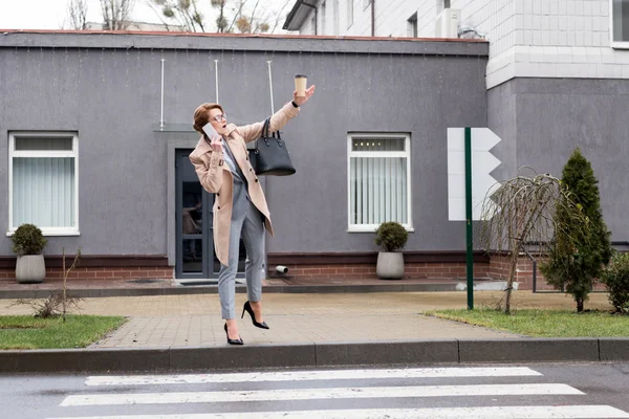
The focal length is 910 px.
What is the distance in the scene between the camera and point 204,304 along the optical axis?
13523mm

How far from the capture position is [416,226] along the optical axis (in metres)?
18.0

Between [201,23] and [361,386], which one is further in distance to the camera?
[201,23]

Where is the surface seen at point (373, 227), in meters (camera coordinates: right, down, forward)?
(1.17, 0.36, 18.06)

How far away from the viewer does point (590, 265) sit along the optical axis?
1114 cm

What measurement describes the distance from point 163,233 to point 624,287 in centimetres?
916

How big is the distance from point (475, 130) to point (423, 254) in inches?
268

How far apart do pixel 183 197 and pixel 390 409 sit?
11887 mm

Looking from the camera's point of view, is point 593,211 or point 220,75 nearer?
point 593,211

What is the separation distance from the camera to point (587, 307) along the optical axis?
12.4 meters

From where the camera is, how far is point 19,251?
16422 mm

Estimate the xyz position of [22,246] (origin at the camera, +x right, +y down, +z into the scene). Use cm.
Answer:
(-523, 67, 1638)

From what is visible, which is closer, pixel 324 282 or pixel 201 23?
pixel 324 282

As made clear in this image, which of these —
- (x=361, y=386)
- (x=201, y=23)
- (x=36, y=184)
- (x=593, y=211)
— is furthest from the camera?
(x=201, y=23)

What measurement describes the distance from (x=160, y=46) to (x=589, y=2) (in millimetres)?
8060

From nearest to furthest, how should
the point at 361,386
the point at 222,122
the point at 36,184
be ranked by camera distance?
the point at 361,386
the point at 222,122
the point at 36,184

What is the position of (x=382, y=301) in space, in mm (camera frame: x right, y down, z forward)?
(1037, 1406, 14008)

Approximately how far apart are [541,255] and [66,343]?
6.03m

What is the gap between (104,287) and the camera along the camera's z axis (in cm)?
1548

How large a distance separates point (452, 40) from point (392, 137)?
2.24m

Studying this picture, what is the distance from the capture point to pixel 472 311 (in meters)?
11.0

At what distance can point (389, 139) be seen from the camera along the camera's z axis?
18.3m

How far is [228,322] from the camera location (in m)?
8.10
